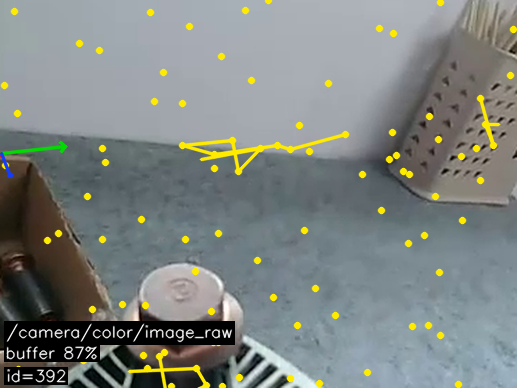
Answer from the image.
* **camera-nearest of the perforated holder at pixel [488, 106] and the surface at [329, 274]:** the surface at [329, 274]
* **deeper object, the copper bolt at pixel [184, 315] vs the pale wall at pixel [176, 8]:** the pale wall
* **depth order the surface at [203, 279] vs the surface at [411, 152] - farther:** the surface at [411, 152]
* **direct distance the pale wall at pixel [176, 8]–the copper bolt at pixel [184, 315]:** 42 cm
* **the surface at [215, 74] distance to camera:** 54 cm
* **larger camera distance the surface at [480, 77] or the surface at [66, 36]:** the surface at [480, 77]
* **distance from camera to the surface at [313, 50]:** 57 cm
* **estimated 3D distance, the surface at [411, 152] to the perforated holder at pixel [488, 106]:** 9 cm
